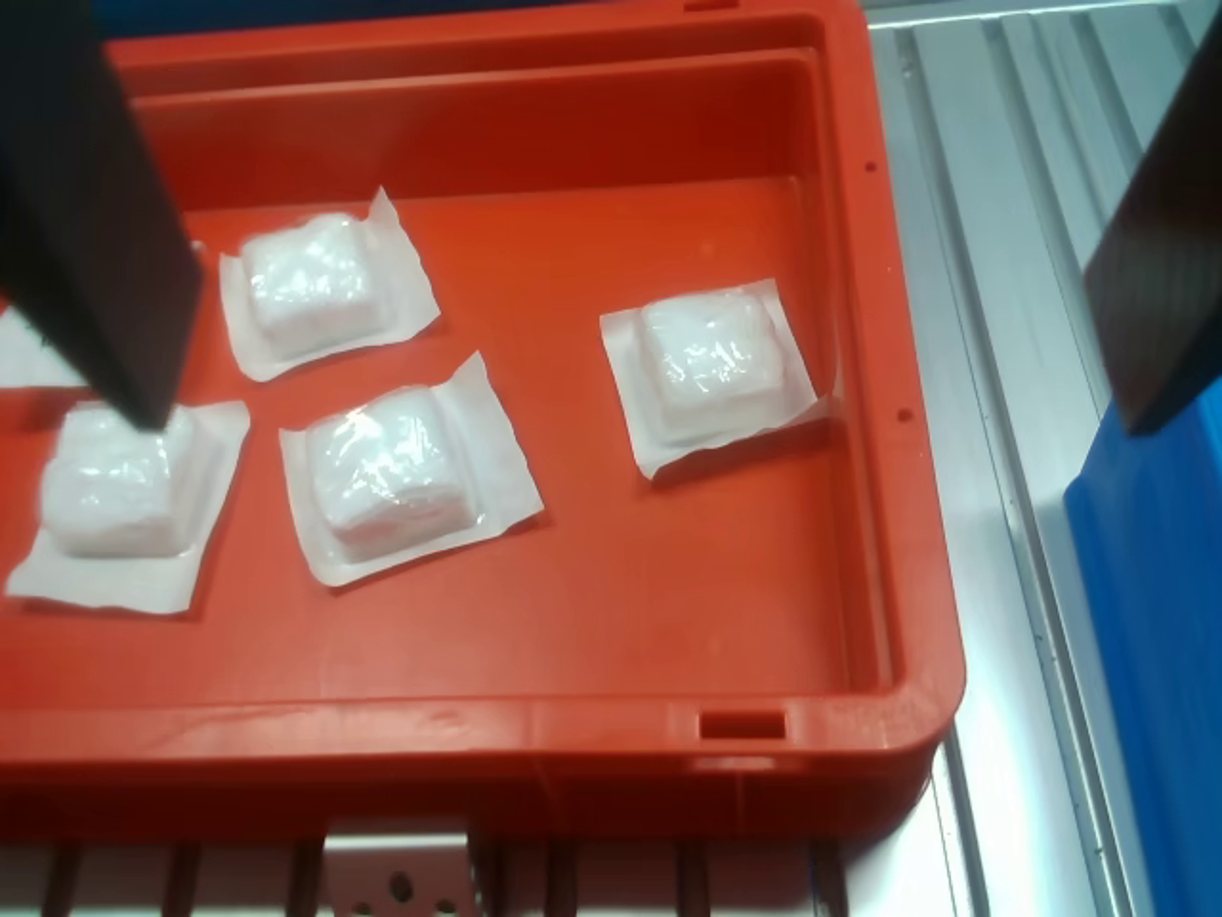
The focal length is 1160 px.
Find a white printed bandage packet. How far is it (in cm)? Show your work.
Position in the image: (401, 478)
Endpoints: (295, 520), (514, 434)
Size in the image = √((514 − 295)² + (520 − 434)²) = 235 px
Real size ≈ 8.4 cm
Depth = focal length × real size / size in the image = 1160 × 8.4 / 235 = 41.5 cm
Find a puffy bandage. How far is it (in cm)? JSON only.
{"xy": [121, 486], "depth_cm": 41.4}
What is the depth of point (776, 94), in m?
0.465
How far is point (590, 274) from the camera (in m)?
0.481
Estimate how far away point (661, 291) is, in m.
0.473
